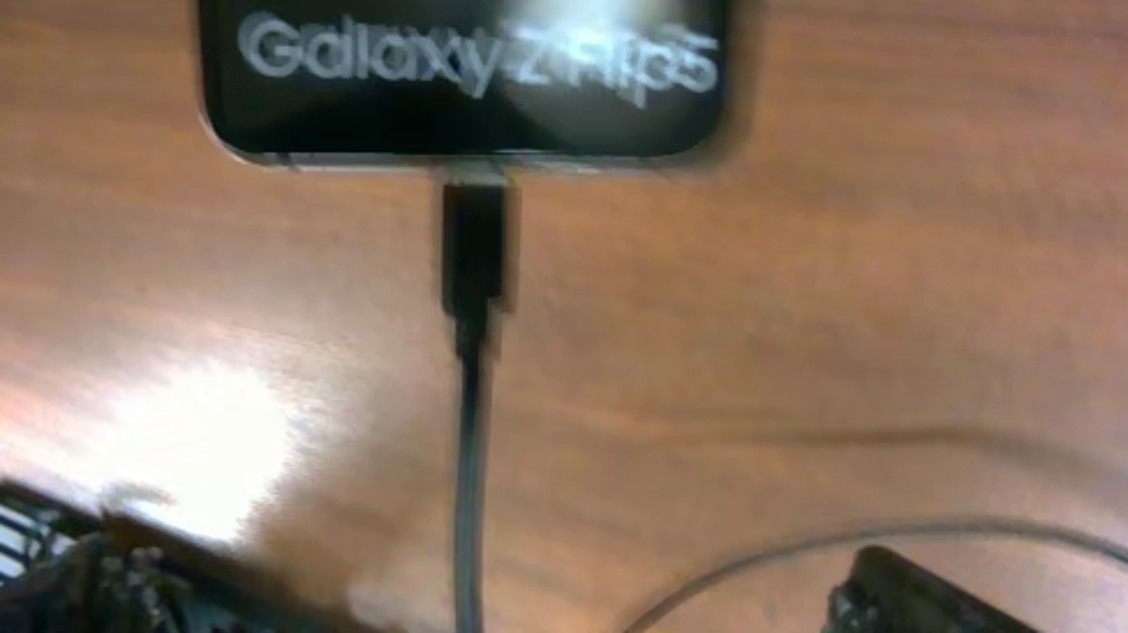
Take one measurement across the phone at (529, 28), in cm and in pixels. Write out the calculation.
Real size: about 6.6 cm
Endpoints: (199, 28), (729, 28)
Size in the image = 729 - 199 = 530 px
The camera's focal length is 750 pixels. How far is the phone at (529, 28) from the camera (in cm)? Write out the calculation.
Distance = focal length * real size / size in the image = 750 * 6.6 / 530 = 9.3 cm
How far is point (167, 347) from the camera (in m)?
0.468
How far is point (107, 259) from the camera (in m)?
0.489
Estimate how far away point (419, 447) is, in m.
0.396
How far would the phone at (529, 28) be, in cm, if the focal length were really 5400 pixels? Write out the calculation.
Distance = focal length * real size / size in the image = 5400 * 6.6 / 530 = 67.2 cm
